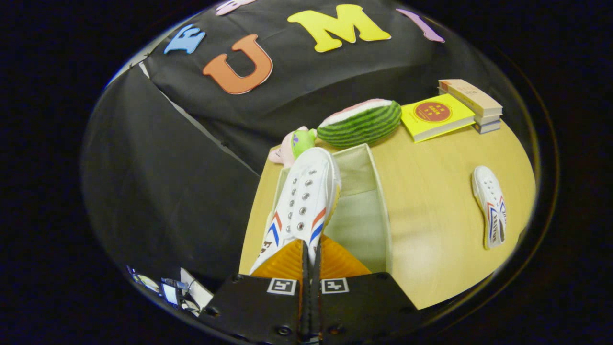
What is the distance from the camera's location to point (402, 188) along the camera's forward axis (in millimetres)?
360

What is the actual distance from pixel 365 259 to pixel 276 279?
1.005 ft

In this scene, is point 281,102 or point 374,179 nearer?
point 374,179

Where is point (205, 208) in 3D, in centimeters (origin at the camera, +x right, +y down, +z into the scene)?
(-57.5, 18.4, 69.9)

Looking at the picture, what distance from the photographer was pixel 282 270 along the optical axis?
3.50 inches

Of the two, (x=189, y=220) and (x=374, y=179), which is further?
(x=189, y=220)

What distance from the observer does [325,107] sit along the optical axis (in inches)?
26.08

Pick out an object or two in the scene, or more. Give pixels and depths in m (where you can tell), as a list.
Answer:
- white sneaker (301,201): 0.162 m
- wooden table (431,211): 0.283 m
- yellow book (435,116): 0.362 m
- plush watermelon slice (361,123): 0.420 m
- open beige storage box (378,192)
- pink-and-green soft toy (294,143): 0.526 m

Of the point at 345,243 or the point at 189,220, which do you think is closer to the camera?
the point at 345,243

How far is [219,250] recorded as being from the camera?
708 millimetres

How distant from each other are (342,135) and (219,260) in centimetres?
98.0

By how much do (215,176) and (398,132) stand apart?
2.967 feet

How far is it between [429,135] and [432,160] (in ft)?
0.35

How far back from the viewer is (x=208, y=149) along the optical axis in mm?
724

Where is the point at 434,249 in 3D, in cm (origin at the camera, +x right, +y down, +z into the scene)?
(26.8, 17.7, 22.5)

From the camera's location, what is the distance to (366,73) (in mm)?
503

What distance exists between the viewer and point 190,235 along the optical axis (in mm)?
604

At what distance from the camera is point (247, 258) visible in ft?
1.49
